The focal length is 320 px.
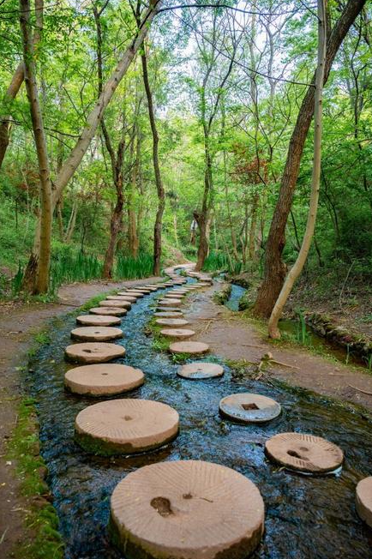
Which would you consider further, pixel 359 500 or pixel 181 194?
pixel 181 194

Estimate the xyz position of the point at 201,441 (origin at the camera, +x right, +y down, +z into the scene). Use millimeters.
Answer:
(92, 998, 2026)

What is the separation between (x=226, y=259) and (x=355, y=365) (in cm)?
1287

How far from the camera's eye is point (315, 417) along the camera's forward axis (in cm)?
241

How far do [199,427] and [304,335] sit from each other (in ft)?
8.02

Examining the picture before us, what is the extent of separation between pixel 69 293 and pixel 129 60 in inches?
182

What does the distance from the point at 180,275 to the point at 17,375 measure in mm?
9720

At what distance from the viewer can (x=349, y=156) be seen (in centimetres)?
567

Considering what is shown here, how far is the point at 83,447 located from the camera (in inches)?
73.7

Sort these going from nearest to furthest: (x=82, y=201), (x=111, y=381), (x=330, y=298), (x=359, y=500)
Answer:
1. (x=359, y=500)
2. (x=111, y=381)
3. (x=330, y=298)
4. (x=82, y=201)

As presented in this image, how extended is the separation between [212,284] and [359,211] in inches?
195

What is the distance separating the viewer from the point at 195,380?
2976 mm

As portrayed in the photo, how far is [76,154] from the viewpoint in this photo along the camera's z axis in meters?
5.55

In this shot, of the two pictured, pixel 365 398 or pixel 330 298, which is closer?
pixel 365 398

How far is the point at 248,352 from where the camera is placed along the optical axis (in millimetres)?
3777

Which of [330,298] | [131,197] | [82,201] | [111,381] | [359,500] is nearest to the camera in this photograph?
[359,500]

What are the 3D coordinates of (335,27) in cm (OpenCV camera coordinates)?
(191, -323, 402)

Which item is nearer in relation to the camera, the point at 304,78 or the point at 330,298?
the point at 330,298

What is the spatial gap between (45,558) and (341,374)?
2.94 meters

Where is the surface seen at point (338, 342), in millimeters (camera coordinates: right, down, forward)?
(2160, 890, 4607)

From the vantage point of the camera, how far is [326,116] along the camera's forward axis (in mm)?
7135

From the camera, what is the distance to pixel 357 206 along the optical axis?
6.59 meters

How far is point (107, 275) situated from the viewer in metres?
9.14
